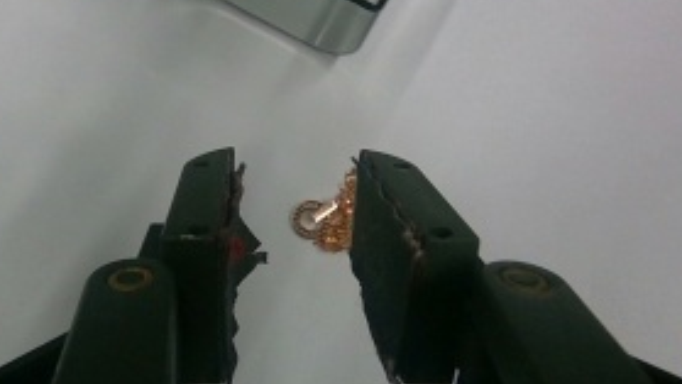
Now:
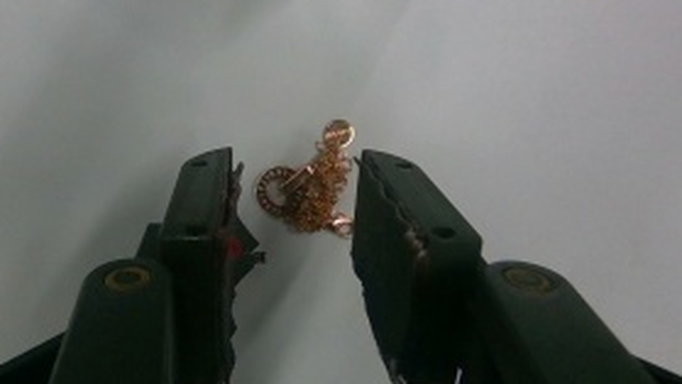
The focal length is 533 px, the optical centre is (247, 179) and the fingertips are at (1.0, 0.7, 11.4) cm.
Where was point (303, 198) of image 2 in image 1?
[329, 225]
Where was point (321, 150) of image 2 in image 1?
[343, 189]
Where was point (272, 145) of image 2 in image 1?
[304, 185]
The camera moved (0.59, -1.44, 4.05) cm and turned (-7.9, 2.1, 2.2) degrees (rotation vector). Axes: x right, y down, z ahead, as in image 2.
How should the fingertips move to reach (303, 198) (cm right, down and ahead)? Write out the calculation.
Match in image 1: (329, 225)
Lens distortion: small
Corrected for the turn = (329, 225) rotated by (7.9, -2.1, -2.2) degrees = (309, 149)
Shift in y = 149 - 198 = -49 px
Pixels from centre = 149 - 179 = -30 px
Depth = (focal length × move down - pixels from centre × move ahead) / shift = (533 × (-1.44) - (-30) × 4.05) / (-49) = (-767.52 - (-121.5)) / (-49) = -646.02 / (-49) = 13.2 cm
Right of the camera = (x - centre x) × depth / focal length = (303 - 247) × 13.2 / 533 = 1.4 cm
Down from the camera = (y - centre y) × depth / focal length = (198 - 179) × 13.2 / 533 = 0.5 cm
From the fingertips = (right, down, depth) - fingertips = (1.4, 0.5, 13.2) - (1.0, 0.7, 11.4) = (0.4, -0.2, 1.8) cm
If I closed now, would that point be between the fingertips? no
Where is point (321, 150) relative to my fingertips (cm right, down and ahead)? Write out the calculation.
Match in image 1: (343, 189)
Lens distortion: small
Corrected for the turn = (343, 189) rotated by (7.9, -2.1, -2.2) degrees = (322, 112)
Shift in y = 112 - 150 = -38 px
Pixels from centre = 112 - 179 = -67 px
Depth = (focal length × move down - pixels from centre × move ahead) / shift = (533 × (-1.44) - (-67) × 4.05) / (-38) = (-767.52 - (-271.35)) / (-38) = -496.17 / (-38) = 13.1 cm
Right of the camera = (x - centre x) × depth / focal length = (321 - 247) × 13.1 / 533 = 1.8 cm
Down from the camera = (y - centre y) × depth / focal length = (150 - 179) × 13.1 / 533 = -0.7 cm
From the fingertips = (right, down, depth) - fingertips = (1.8, -0.7, 13.1) - (1.0, 0.7, 11.4) = (0.8, -1.4, 1.7) cm
If I closed now, would that point be between the fingertips? no
